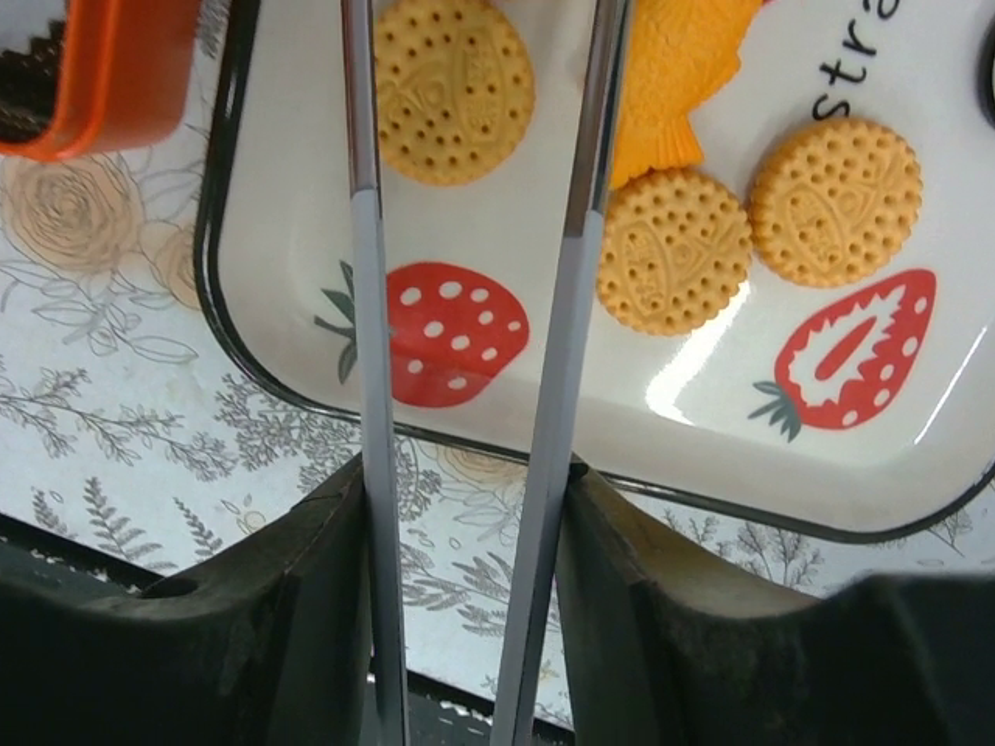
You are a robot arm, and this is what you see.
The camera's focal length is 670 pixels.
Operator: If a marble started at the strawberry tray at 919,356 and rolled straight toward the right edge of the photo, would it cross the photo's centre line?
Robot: no
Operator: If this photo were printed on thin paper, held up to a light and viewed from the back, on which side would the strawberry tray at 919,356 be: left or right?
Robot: left
